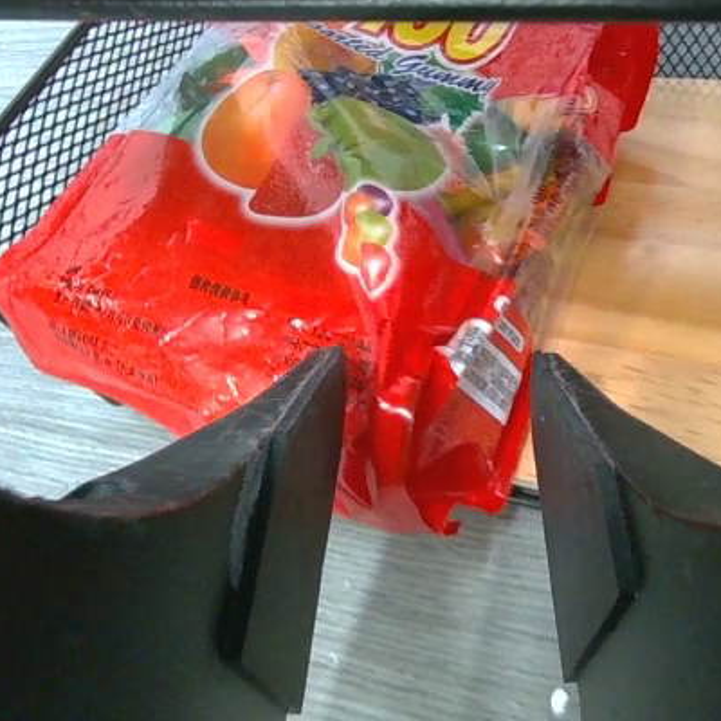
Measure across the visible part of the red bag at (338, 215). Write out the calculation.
Physical size ≈ 12.9 cm
Endpoints: (111, 137), (551, 288)
Size in the image = √((551 - 111)² + (288 - 137)²) = 465 px
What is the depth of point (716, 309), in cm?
19.6
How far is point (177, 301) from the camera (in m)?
0.17
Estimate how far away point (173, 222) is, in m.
0.18
